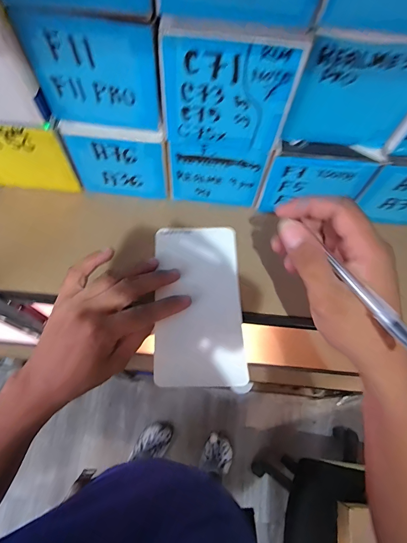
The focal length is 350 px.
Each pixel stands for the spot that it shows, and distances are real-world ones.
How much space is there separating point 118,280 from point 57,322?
0.07 meters

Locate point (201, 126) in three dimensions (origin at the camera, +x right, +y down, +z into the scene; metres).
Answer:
(-0.002, -0.118, 0.289)

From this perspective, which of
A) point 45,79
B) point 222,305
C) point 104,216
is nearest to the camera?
point 45,79

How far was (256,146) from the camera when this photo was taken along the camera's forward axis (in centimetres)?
30.6

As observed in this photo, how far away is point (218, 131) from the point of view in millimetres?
293

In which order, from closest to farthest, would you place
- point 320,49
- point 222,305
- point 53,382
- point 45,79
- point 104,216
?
1. point 320,49
2. point 45,79
3. point 53,382
4. point 222,305
5. point 104,216

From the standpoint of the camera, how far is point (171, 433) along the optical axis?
1359mm

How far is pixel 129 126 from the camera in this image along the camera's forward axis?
0.31 m

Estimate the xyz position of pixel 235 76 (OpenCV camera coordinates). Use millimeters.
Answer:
(22, -134, 245)

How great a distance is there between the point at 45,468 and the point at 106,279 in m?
1.35

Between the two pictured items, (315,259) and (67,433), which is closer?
(315,259)

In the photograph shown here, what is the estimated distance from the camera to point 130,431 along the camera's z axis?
4.552 feet

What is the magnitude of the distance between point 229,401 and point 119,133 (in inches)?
51.78

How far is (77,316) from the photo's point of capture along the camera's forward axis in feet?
1.00

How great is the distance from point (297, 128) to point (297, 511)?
0.98 meters

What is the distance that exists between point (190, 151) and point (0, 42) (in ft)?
0.52

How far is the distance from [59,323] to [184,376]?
0.12 m

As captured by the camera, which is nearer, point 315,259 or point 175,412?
point 315,259

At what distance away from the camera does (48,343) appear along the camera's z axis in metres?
0.32

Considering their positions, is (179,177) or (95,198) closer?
(179,177)

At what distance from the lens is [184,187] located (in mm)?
374

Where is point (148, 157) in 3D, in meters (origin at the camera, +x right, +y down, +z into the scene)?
(-0.052, -0.107, 0.333)

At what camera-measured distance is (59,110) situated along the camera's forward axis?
11.96 inches
